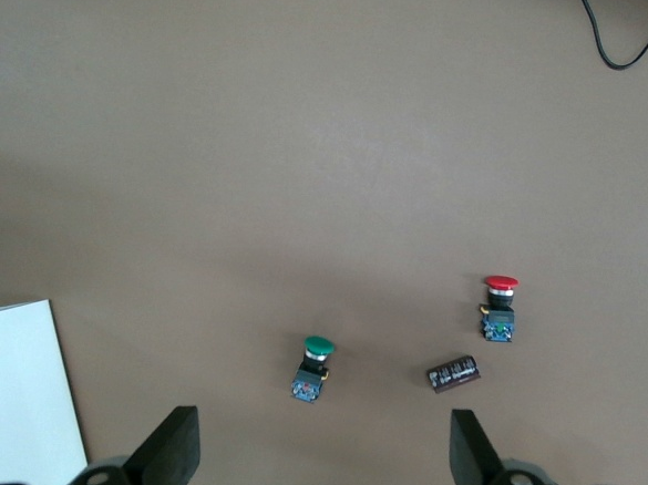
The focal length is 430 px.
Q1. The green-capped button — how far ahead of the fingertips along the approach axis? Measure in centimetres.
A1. 37.1 centimeters.

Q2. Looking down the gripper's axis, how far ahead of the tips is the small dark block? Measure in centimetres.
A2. 36.5 centimeters.

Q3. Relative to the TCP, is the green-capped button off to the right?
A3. No.

